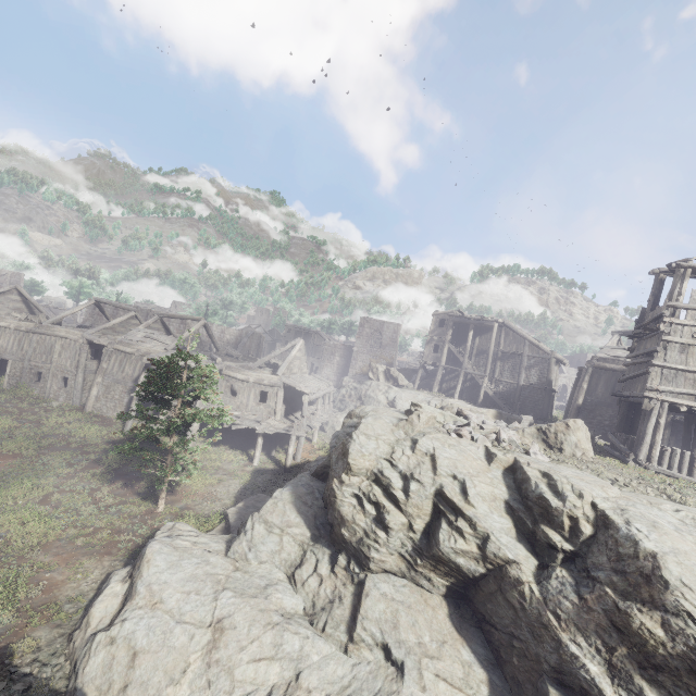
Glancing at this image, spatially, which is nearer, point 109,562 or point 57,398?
point 109,562

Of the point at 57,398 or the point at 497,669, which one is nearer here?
the point at 497,669

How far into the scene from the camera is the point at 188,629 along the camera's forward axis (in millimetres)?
8578

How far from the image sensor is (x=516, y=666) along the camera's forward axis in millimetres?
7699

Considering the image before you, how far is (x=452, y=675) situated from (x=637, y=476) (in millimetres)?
8944

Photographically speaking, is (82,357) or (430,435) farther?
(82,357)

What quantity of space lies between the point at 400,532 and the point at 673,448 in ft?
37.7

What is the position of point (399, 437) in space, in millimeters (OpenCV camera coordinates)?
(1729, 3003, 11648)

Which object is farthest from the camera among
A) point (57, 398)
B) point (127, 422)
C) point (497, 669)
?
point (57, 398)

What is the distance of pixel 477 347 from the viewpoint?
121 feet

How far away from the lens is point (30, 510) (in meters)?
14.2

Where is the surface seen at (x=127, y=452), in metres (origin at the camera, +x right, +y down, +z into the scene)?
(-8.56, 4.08, 13.52)

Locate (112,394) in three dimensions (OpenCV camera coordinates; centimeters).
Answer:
(-1836, 360, 2714)

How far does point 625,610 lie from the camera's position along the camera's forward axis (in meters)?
6.48

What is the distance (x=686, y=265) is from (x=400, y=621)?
16.6 metres

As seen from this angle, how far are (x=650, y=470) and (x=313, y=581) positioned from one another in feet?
43.3

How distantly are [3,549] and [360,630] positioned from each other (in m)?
12.3

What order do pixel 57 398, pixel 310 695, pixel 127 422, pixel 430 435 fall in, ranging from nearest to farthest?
1. pixel 310 695
2. pixel 430 435
3. pixel 127 422
4. pixel 57 398

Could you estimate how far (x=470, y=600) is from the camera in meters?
9.09

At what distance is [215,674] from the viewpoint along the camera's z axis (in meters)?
7.75

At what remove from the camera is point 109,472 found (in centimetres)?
1853

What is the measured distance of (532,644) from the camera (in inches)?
295

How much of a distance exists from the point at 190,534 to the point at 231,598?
365cm
